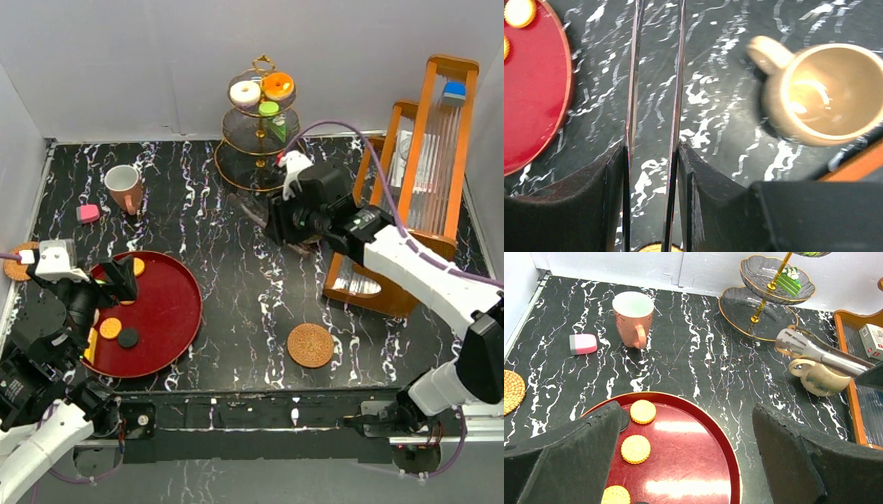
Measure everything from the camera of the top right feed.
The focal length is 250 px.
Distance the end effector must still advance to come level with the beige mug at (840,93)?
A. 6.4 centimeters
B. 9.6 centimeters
B.

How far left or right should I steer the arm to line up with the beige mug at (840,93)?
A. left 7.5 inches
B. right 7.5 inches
B.

